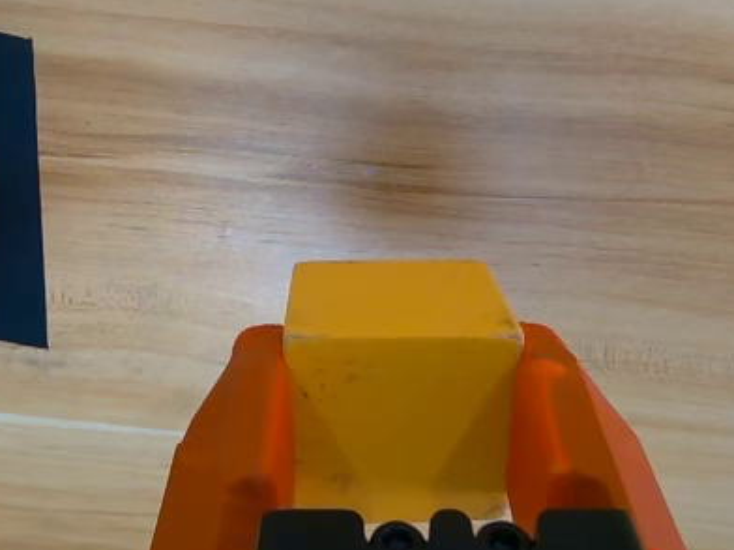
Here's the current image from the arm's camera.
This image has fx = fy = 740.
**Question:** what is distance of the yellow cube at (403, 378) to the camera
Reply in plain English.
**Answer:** Estimated at 128 mm.

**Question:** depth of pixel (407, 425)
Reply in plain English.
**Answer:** I'd estimate 133 mm.

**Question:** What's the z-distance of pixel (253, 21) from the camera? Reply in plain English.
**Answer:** Approximately 219 mm.

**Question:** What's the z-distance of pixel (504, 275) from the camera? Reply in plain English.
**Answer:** 241 mm from the camera.

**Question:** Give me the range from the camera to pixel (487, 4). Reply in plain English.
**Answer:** About 215 mm.

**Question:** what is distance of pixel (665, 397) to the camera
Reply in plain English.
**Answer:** About 253 mm from the camera.

